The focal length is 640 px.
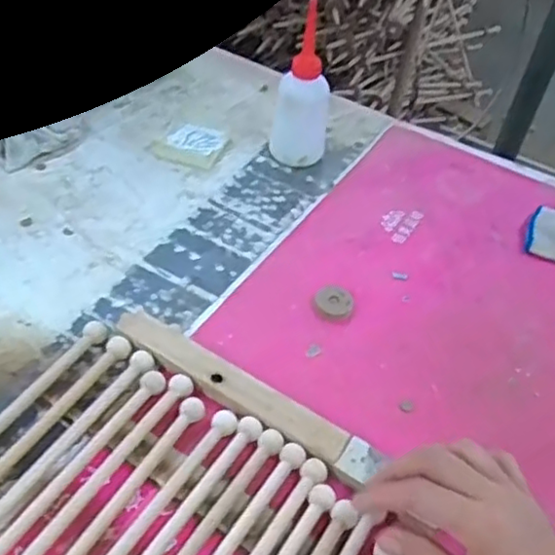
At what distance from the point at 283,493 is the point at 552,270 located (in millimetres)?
365

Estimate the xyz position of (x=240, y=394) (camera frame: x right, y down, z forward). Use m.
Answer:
(-0.029, 0.091, 0.499)

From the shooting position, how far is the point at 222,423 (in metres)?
0.483

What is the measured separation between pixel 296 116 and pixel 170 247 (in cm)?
19.6

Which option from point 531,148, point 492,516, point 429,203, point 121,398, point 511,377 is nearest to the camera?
point 492,516

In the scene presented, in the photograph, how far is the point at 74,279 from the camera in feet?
1.924

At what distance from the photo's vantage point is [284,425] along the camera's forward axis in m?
0.482

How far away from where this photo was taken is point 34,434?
0.474m

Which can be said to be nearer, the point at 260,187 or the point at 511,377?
the point at 511,377

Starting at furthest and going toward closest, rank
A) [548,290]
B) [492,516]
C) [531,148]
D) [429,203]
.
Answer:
[531,148]
[429,203]
[548,290]
[492,516]

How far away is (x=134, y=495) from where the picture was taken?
1.471 feet

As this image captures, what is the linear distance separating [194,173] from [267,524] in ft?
1.307

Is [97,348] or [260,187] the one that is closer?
[97,348]

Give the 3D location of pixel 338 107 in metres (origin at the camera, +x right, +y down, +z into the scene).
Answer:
(0.077, -0.214, 0.815)

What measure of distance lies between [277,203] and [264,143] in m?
0.108

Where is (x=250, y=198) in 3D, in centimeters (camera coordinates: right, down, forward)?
(-2.9, -8.4, 68.7)

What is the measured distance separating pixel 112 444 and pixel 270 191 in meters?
0.334

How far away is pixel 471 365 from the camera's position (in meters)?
0.549

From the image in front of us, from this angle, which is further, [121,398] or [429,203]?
[429,203]

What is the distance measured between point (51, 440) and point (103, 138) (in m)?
0.381

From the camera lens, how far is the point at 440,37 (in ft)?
5.633

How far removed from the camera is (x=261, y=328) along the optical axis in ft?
1.852

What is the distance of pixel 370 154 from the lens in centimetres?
75.1
